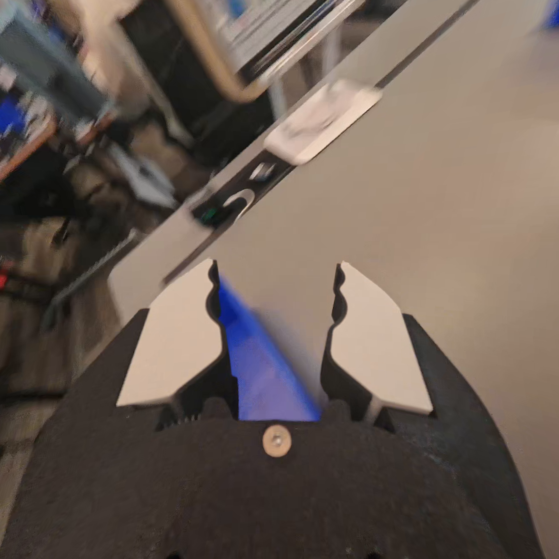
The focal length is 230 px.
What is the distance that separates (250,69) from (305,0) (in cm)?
12.3

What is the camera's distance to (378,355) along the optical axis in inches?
2.89

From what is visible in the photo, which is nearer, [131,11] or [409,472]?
[409,472]

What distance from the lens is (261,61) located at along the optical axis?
0.363 metres

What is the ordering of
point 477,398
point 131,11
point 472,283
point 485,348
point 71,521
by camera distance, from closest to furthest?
1. point 71,521
2. point 477,398
3. point 485,348
4. point 472,283
5. point 131,11

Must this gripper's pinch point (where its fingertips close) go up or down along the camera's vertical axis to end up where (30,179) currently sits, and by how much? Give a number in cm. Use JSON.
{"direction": "up", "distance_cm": 50.9}

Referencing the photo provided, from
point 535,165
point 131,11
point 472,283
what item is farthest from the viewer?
point 131,11

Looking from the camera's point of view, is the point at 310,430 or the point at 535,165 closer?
the point at 310,430

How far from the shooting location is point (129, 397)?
0.060 m

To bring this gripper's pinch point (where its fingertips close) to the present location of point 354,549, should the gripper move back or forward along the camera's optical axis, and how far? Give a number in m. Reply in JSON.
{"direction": "back", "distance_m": 0.107}

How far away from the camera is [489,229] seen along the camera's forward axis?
1.019ft

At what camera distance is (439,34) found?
0.504 m

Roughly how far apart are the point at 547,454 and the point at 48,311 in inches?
107.64

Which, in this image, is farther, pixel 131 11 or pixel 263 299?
pixel 131 11

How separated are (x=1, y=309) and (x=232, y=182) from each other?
317.3cm

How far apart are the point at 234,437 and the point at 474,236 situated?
39.0 centimetres

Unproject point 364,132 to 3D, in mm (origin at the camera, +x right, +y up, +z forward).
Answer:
(169, 293, 466)

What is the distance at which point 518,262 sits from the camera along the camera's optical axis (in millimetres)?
284

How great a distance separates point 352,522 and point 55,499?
0.054 meters

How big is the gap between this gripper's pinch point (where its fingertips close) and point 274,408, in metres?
0.249

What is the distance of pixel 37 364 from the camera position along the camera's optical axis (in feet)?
5.751

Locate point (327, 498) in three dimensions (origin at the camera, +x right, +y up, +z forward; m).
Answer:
(0.009, -0.039, 0.042)

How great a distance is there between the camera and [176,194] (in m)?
1.954

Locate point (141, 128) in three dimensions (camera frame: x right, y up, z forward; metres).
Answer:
(-1.675, 1.826, 2.837)

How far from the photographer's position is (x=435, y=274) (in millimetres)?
312

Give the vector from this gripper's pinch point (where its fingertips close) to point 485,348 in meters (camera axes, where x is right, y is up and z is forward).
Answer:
(0.232, -0.087, 0.119)

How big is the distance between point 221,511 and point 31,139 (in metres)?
1.727
